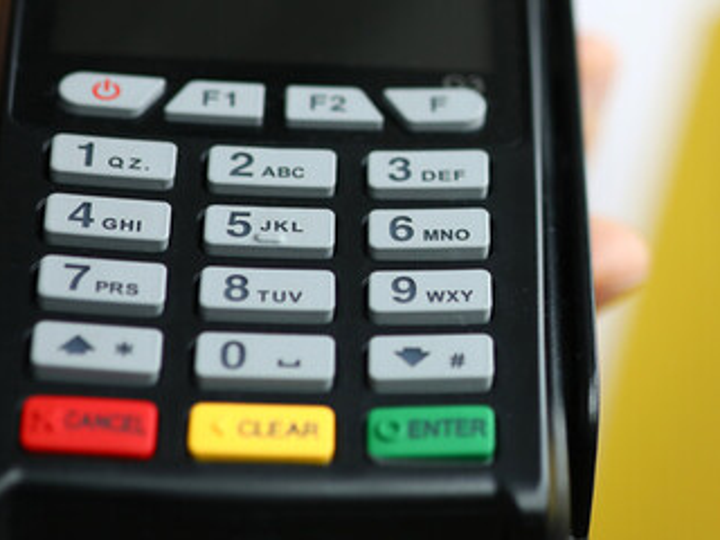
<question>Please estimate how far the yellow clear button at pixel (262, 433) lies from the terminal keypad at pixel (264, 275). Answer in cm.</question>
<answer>2.5 cm</answer>
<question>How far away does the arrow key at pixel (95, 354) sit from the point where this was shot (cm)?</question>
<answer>27.4 cm</answer>
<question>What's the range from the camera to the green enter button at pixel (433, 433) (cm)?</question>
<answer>27.4 cm</answer>
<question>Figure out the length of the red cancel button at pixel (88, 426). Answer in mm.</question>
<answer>15 mm</answer>
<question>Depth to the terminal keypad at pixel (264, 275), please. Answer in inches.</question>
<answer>11.3 in</answer>
